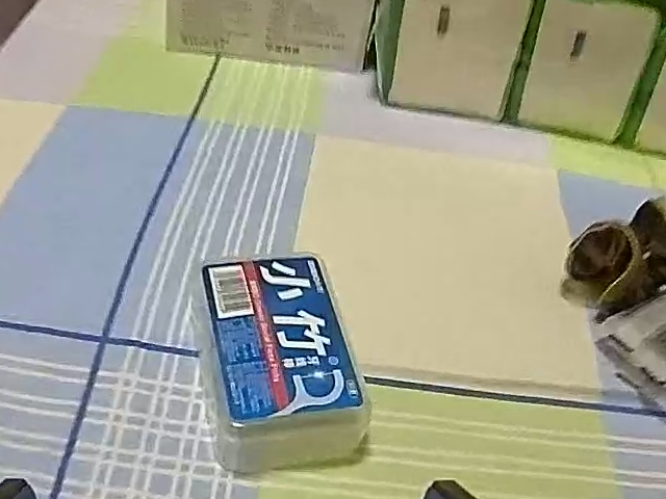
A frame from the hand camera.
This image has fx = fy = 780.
Looking at the blue label at pixel (284, 360), how wide is it in cm? No need to be exact. Digits only. -> 5
Distance of the blue label at pixel (284, 360) from the lens in cm? No need to be exact. Digits only. -> 28
